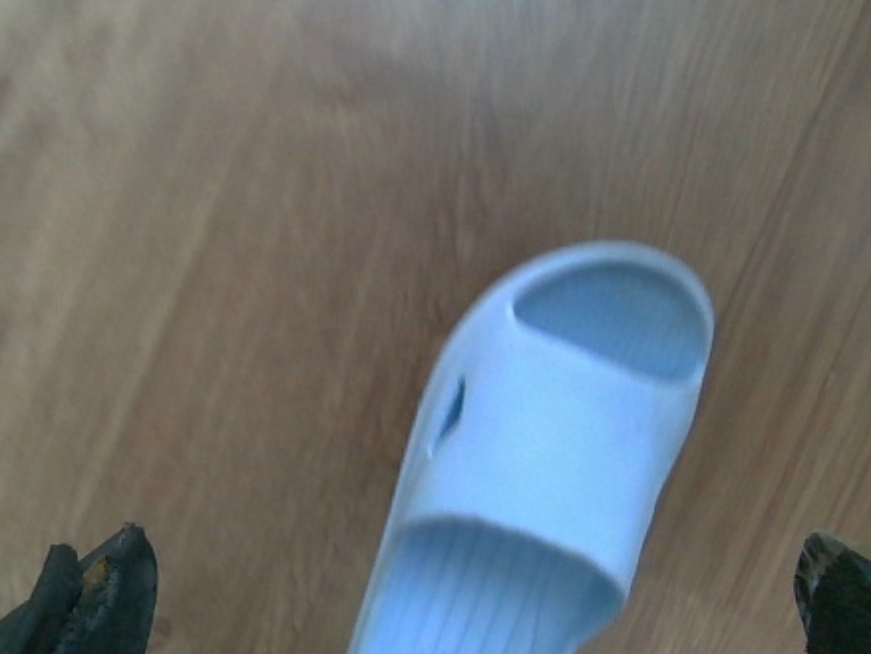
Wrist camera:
Given the gripper's current pointing direction, how far ahead of the fingertips is the slipper seen at x=555, y=410? Tell me briefly. -> 17.2 centimetres in the pointing direction.
aim check on the slipper seen at x=555, y=410, tolerance 4 centimetres
(yes/no) -> No
